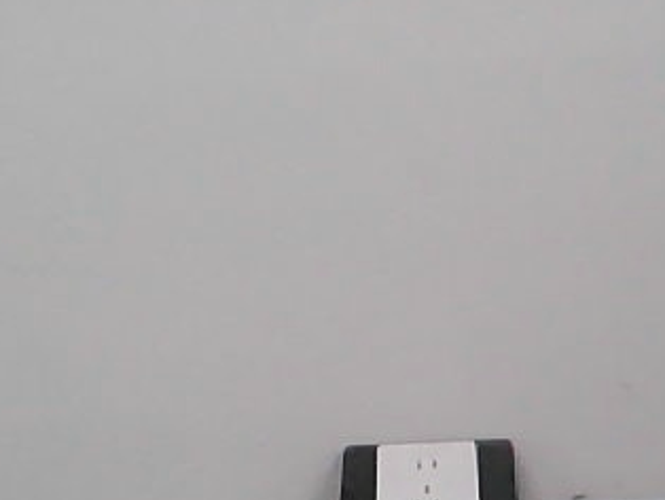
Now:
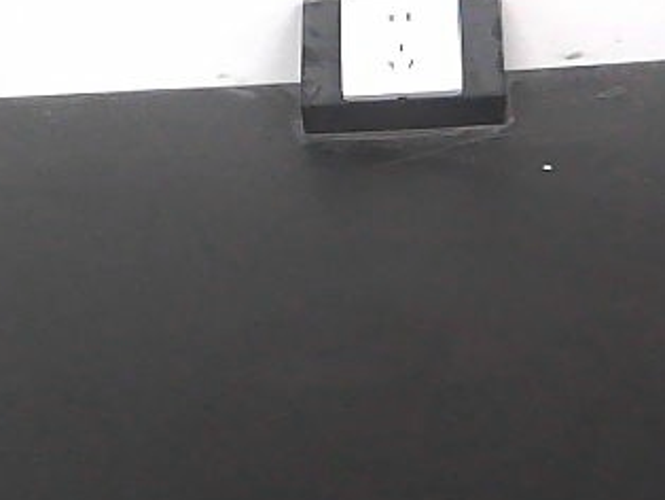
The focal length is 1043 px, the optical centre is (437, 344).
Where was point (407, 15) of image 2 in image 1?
[433, 463]
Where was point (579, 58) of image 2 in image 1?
[583, 499]
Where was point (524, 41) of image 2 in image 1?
[536, 484]
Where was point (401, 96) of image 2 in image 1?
out of view
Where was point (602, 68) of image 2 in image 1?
out of view
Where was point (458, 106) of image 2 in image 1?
out of view
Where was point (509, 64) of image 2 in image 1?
out of view
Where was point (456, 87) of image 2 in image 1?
out of view
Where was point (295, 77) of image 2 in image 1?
out of view
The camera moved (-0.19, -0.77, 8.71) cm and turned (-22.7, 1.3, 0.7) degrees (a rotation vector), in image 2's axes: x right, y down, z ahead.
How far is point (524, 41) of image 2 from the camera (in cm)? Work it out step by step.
In image 1: (536, 484)
Lens distortion: small
Without the rotation = (536, 484) rotated by (22.7, -1.3, -0.7) degrees = (513, 62)
Disparity in y = 62 - 41 = 21 px
Pixels from centre = 62 - 344 = -282 px
Depth = (focal length * move down - pixels from centre * move ahead) / disparity = (1043 * (-0.77) - (-282) * 8.71) / 21 = (-803.11 - (-2456.22)) / 21 = 1653.11 / 21 = 78.7 cm
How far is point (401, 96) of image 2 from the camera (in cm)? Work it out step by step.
In image 1: out of view, so can't triangulate
Estimated depth ~ 73.3 cm
